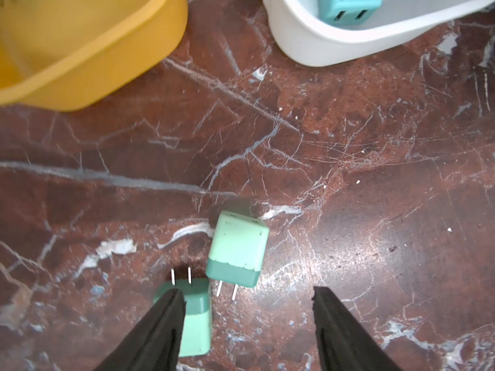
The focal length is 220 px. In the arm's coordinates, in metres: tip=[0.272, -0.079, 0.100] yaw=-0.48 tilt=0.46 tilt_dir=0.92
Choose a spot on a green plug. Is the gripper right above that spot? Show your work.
Green plug: pixel (241, 232)
Going straight down, the gripper lands at: (240, 246)
Gap right in the picture ≈ 0.001 m
Gap up in the picture ≈ 0.009 m
Picture right, in the arm's axes = (cos(yaw), sin(yaw)) = (cos(-0.48), sin(-0.48)) = (0.887, -0.462)
Picture up, in the arm's axes = (-sin(yaw), cos(yaw)) = (0.462, 0.887)
Move = gap right × picture right + gap up × picture up = 0.001 × (0.887, -0.462) + 0.009 × (0.462, 0.887) = (0.005, 0.008) m
New position = tip + move = (0.272, -0.079) + (0.005, 0.008) = (0.277, -0.071) m
Length of the move = √(0.005² + 0.008²) = 0.009 m
Lined up (within 0.02 m)? 0.009 < 0.02, so yes
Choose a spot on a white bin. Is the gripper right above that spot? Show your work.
White bin: pixel (418, 5)
Going straight down, the gripper lands at: (240, 246)
Gap right in the picture ≈ 0.152 m
Gap up in the picture ≈ 0.184 m
Picture right, in the arm's axes = (cos(yaw), sin(yaw)) = (cos(-0.48), sin(-0.48)) = (0.887, -0.462)
Picture up, in the arm's axes = (-sin(yaw), cos(yaw)) = (0.462, 0.887)
Move = gap right × picture right + gap up × picture up = 0.152 × (0.887, -0.462) + 0.184 × (0.462, 0.887) = (0.220, 0.093) m
New position = tip + move = (0.272, -0.079) + (0.220, 0.093) = (0.492, 0.014) m
Length of the move = √(0.220² + 0.093²) = 0.239 m
Lined up (within 0.02 m)? 0.239 ≥ 0.02, so no
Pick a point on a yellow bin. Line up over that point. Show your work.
Yellow bin: pixel (47, 50)
Going straight down, the gripper lands at: (240, 246)
Gap right in the picture ≈ -0.151 m
Gap up in the picture ≈ 0.142 m
Picture right, in the arm's axes = (cos(yaw), sin(yaw)) = (cos(-0.48), sin(-0.48)) = (0.887, -0.462)
Picture up, in the arm's axes = (-sin(yaw), cos(yaw)) = (0.462, 0.887)
Move = gap right × picture right + gap up × picture up = -0.151 × (0.887, -0.462) + 0.142 × (0.462, 0.887) = (-0.068, 0.196) m
New position = tip + move = (0.272, -0.079) + (-0.068, 0.196) = (0.204, 0.117) m
Length of the move = √((-0.068)² + 0.196²) = 0.207 m
Lined up before the move (within 0.02 m)? 0.207 ≥ 0.02, so no
